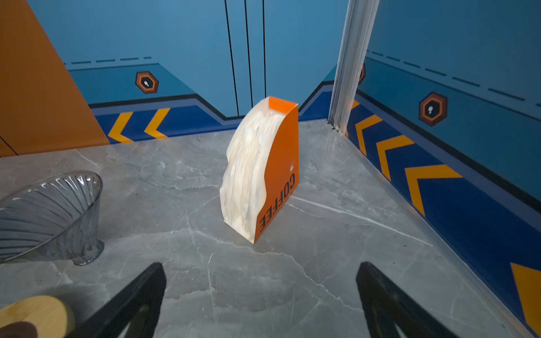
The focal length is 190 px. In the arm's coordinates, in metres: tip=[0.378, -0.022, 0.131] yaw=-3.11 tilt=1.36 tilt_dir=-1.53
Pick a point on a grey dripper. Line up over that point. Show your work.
Grey dripper: pixel (44, 216)
Where the gripper would land: below the picture
Offset right in the picture: about -0.257 m
Offset up in the picture: about 0.095 m
Picture right, in the arm's axes = (cos(yaw), sin(yaw)) = (cos(-3.11), sin(-3.11)) = (-1.000, -0.032)
Picture up, in the arm's axes = (-sin(yaw), cos(yaw)) = (0.032, -1.000)
Move = offset right * picture right + offset up * picture up = -0.257 * (-1.000, -0.032) + 0.095 * (0.032, -1.000) = (0.260, -0.087) m
New position = tip + move = (0.378, -0.022) + (0.260, -0.087) = (0.638, -0.109) m
Length of the move = sqrt(0.260^2 + (-0.087)^2) = 0.274 m
Already lined up (within 0.02 m)? 0.274 >= 0.02, so no
